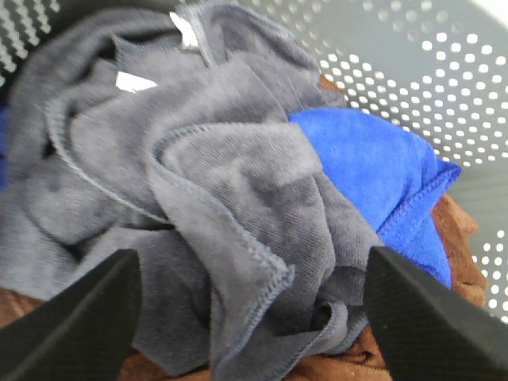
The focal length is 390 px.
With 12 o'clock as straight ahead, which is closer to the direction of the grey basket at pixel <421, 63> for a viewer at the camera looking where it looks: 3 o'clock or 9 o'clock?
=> 3 o'clock
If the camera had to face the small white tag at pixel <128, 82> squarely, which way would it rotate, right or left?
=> left
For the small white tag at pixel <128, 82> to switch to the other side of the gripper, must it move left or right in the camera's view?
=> right
